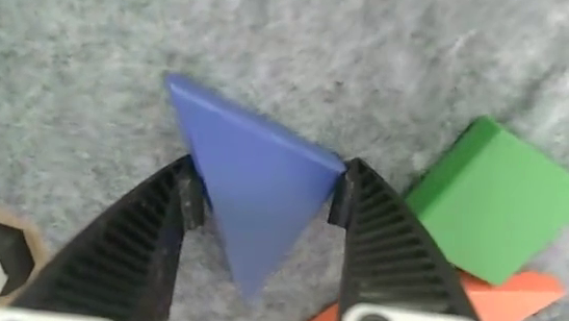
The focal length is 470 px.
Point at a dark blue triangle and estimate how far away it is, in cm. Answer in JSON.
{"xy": [253, 169], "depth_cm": 10.9}
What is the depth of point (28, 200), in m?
0.118
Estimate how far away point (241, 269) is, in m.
0.123
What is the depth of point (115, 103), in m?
0.108
